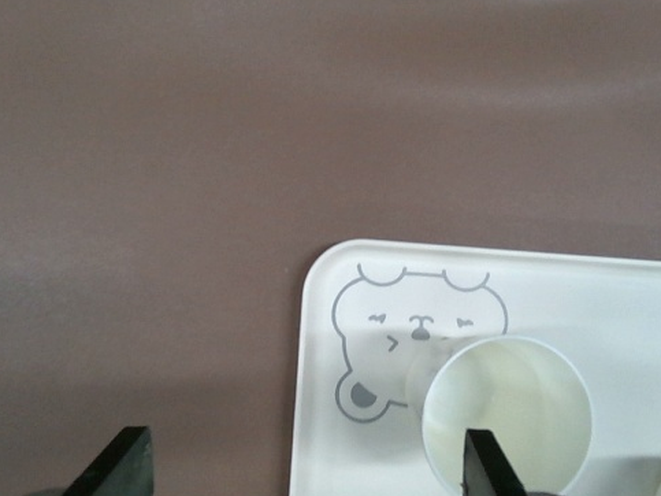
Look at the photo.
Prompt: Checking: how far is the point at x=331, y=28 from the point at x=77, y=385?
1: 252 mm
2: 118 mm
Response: 1

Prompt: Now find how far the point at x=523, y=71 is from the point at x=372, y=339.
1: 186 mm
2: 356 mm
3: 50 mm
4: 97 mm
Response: 1

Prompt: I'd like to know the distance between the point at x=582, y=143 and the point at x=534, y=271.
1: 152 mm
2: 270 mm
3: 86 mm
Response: 3

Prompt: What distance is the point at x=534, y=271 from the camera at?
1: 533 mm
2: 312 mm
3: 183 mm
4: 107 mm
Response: 2

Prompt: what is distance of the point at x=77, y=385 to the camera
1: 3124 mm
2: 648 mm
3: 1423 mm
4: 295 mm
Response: 4

